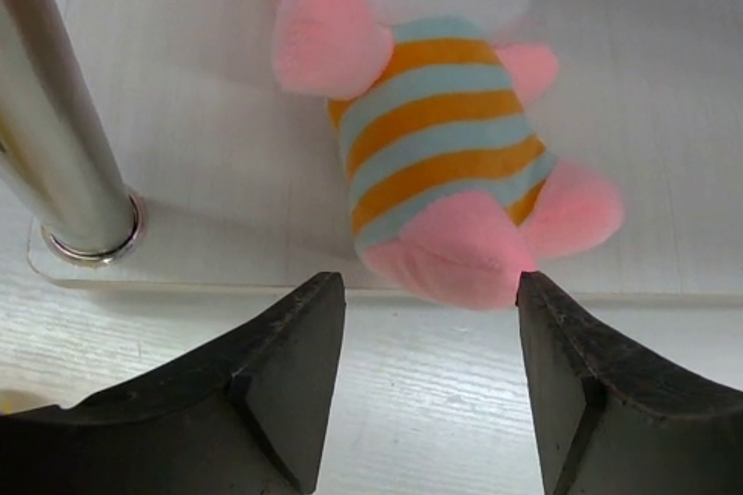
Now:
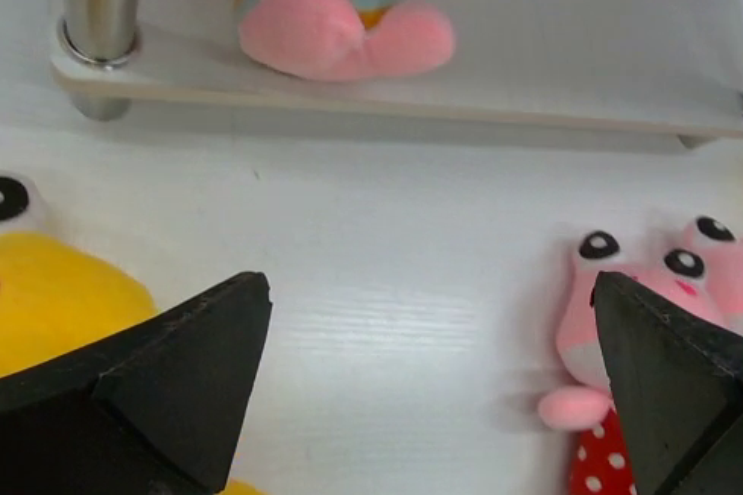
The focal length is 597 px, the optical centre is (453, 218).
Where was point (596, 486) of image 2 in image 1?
out of view
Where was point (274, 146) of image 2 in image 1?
hidden
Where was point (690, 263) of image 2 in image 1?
out of view
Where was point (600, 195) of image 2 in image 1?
[732, 367]
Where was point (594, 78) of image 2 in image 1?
[735, 238]
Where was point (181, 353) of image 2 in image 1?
on the gripper
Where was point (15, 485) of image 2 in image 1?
on the gripper
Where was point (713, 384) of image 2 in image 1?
on the gripper
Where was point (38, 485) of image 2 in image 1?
on the gripper
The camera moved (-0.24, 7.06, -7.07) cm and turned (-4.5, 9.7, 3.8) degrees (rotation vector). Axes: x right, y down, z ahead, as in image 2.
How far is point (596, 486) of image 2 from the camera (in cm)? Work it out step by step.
In image 1: out of view, so can't triangulate
Depth ≈ 35.3 cm
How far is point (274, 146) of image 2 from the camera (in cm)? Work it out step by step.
In image 1: hidden, so can't triangulate
Depth ≈ 34.1 cm
